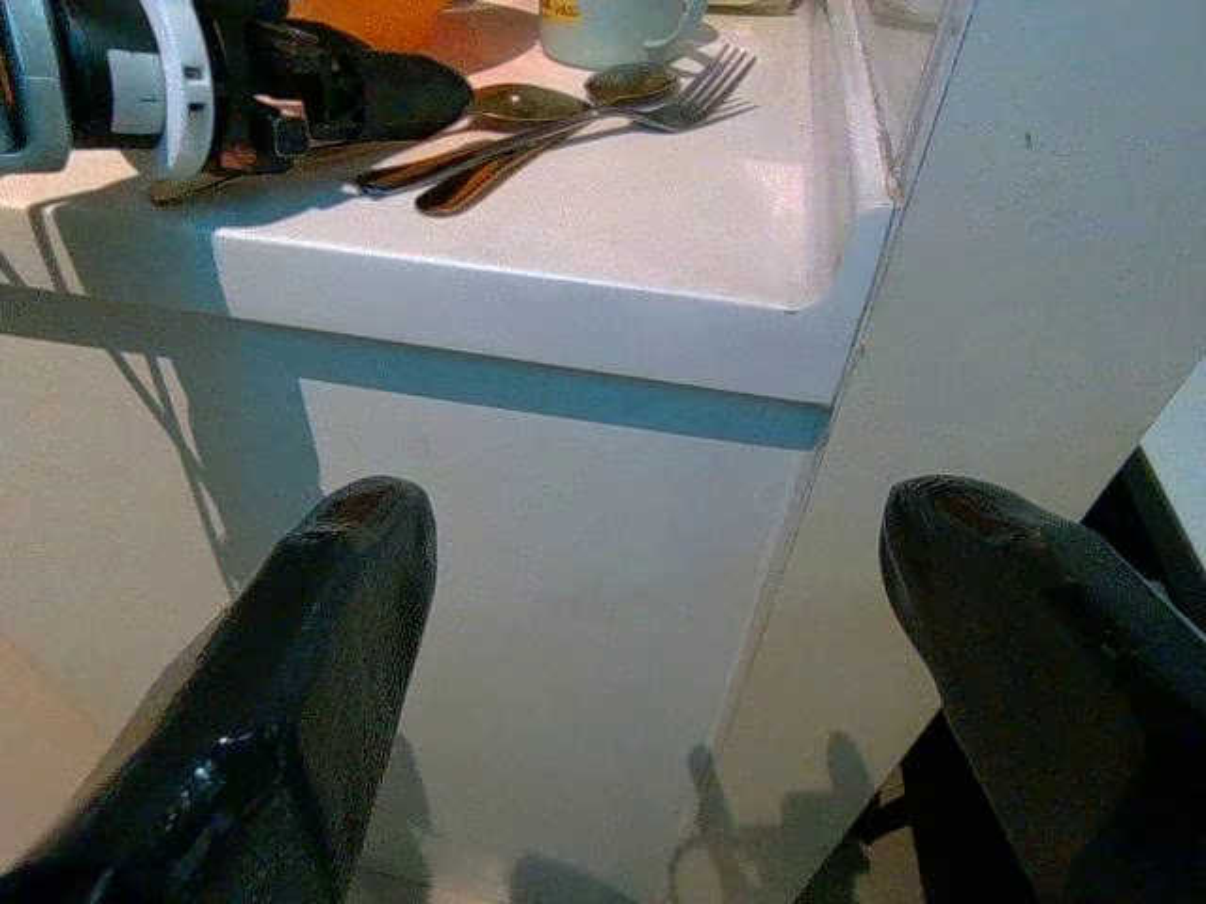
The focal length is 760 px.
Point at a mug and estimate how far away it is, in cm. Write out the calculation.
Pixel: (585, 32)
Endpoints: (541, 34), (688, 34)
Size in pixels = 688 − 541 = 147 px
Physical size ≈ 7.7 cm
Distance = focal length × physical size ÷ size in pixels = 760 × 7.7 ÷ 147 = 39.8 cm
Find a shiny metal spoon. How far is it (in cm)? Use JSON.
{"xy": [634, 83], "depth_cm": 36.6}
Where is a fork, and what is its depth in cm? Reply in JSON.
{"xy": [718, 80], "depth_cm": 34.5}
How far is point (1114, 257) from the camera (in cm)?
20.2
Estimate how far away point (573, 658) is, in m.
0.42
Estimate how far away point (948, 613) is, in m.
0.09
